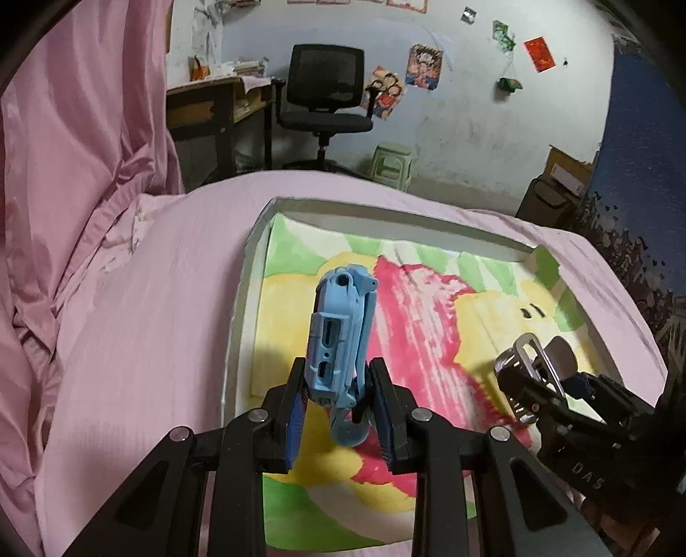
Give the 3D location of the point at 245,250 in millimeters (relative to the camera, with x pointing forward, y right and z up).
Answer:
(163, -61, 31)

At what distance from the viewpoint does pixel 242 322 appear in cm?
13.7

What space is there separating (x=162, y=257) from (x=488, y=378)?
29.2 centimetres

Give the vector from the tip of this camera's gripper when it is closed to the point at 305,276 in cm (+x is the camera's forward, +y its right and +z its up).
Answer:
(7.0, -2.6, 5.2)

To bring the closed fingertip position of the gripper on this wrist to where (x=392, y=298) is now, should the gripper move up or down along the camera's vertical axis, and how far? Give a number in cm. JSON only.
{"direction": "up", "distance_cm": 3.5}

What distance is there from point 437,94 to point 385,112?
438 millimetres

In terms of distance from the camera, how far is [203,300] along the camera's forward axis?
17.3cm

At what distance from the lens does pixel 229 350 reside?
0.12 meters

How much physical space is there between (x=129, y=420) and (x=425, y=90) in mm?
2155

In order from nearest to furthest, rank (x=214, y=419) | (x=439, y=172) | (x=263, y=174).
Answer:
1. (x=214, y=419)
2. (x=263, y=174)
3. (x=439, y=172)

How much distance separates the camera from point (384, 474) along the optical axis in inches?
4.23

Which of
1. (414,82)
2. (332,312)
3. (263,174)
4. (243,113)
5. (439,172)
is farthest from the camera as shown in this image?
(439,172)

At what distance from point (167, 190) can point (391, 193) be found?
0.69m

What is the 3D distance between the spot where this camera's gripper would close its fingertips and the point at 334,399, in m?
0.04

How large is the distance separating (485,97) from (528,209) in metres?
1.12

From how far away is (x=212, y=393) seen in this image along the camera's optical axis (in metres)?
0.13

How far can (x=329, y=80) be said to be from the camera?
1173mm

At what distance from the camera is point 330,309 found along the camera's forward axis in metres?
0.09

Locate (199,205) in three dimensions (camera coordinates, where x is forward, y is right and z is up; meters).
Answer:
(0.280, -0.173, 0.116)

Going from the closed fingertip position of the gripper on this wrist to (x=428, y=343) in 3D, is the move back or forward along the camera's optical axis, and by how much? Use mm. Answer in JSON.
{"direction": "forward", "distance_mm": 47}

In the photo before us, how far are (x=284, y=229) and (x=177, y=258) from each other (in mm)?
102

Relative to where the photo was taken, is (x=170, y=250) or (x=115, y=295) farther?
(x=170, y=250)

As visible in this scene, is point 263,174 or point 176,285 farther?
point 263,174

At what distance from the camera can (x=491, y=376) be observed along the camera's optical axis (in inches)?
6.50

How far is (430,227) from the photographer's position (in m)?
0.26

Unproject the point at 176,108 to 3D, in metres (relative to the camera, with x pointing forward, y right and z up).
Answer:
(0.500, -0.467, 0.546)

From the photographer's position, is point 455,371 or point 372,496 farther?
point 455,371
